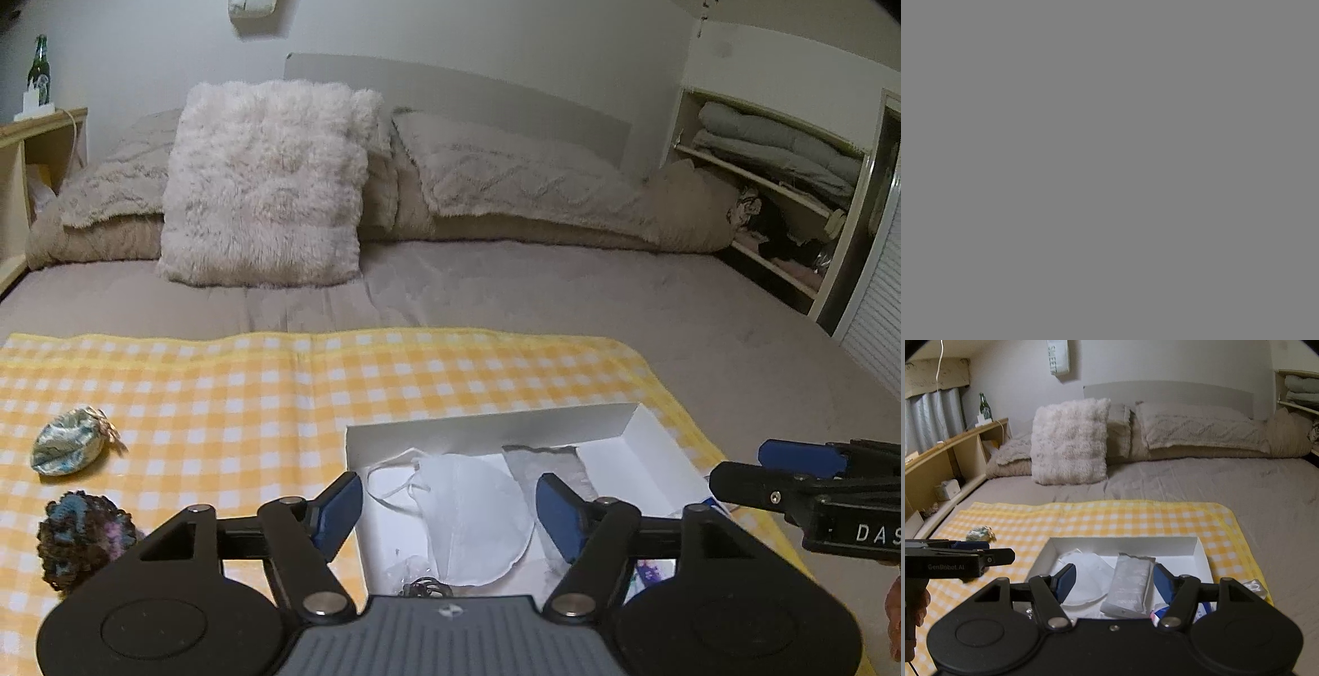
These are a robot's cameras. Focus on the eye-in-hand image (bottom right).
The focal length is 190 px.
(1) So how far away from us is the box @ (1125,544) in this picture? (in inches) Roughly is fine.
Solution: Approximately 15 inches.
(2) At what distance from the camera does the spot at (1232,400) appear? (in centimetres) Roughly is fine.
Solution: Somewhere near 93 centimetres.
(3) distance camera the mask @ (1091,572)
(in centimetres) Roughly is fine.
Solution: The camera is 36 centimetres from the mask @ (1091,572).
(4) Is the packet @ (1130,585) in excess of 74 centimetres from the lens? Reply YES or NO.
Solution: NO
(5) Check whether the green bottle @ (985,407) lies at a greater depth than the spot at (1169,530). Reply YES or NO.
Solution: YES
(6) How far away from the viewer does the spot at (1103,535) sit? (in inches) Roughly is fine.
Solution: The depth is 18 inches.
